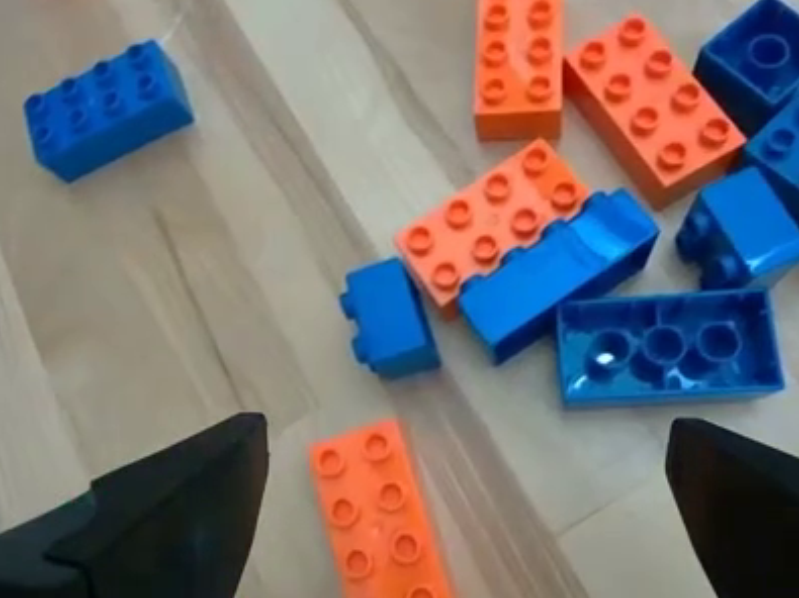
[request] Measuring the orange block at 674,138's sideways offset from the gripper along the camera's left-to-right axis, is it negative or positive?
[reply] positive
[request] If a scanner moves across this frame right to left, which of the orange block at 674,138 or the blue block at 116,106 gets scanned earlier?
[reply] the orange block
